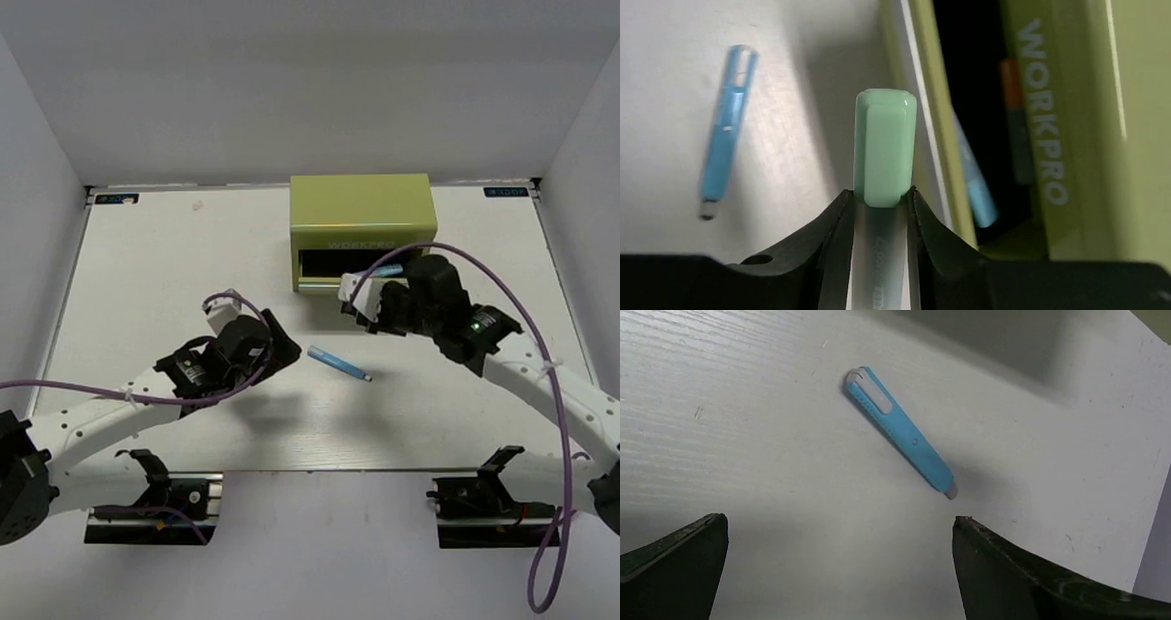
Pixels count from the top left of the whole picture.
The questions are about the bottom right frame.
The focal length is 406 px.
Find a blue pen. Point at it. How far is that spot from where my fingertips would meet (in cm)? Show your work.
Where the fingertips would meet: pixel (837, 524), depth ≈ 14.9 cm
Blue pen: pixel (899, 433), depth ≈ 27.1 cm
Ahead = object depth - fingertip depth = 27.1 - 14.9 = 12.2 cm
Right of the fingertips ≈ 3.7 cm
Down from the fingertips ≈ -4.7 cm
Total distance = sqrt(ahead^2 + right^2 + down^2) = sqrt(12.2^2 + 3.7^2 + (-4.7)^2) = 13.6 cm
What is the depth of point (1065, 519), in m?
0.438
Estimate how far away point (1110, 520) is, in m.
0.502
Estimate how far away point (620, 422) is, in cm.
18.9
